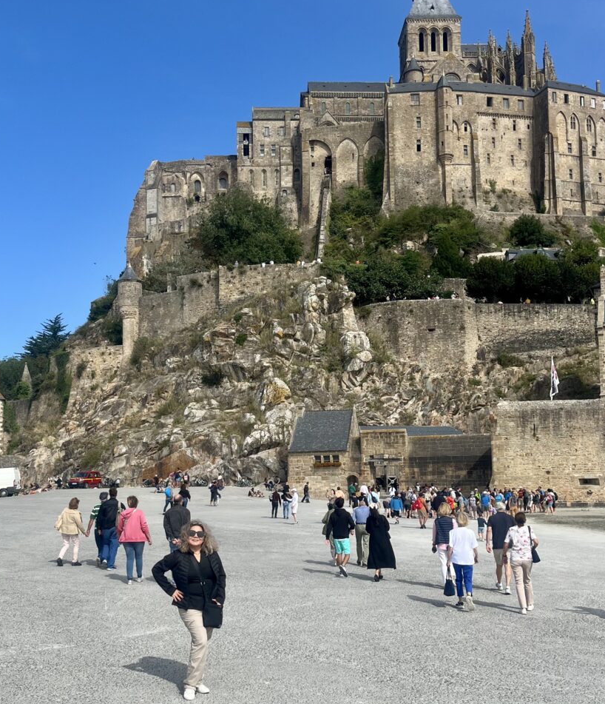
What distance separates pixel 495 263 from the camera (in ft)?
187

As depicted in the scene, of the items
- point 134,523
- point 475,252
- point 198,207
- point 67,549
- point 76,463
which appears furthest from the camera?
point 198,207

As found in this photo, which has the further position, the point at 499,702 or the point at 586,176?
the point at 586,176

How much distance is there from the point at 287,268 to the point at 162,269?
13.6 m

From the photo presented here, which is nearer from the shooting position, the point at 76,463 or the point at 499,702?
the point at 499,702

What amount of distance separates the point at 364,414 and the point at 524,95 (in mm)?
38871

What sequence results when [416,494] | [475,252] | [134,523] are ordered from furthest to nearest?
[475,252], [416,494], [134,523]

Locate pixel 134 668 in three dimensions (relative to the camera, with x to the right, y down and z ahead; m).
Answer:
(-1.56, 2.96, 8.66)

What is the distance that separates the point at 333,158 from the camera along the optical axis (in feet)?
251

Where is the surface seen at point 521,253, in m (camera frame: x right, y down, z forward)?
(13.98, -6.30, 60.13)

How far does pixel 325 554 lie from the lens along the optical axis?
18.6m

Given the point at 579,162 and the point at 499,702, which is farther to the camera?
the point at 579,162

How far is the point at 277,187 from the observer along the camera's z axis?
257 ft

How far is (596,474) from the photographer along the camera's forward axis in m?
35.3

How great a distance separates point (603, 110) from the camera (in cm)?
7476

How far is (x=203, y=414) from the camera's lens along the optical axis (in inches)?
1914

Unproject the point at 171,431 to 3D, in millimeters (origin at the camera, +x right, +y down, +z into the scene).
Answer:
(-6660, 4073, 47309)

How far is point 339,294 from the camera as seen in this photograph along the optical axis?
174 ft

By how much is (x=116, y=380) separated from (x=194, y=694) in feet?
166

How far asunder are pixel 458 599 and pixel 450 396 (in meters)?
36.6

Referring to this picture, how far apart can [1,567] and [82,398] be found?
43.6 metres

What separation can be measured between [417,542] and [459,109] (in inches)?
2203

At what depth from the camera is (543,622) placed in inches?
451
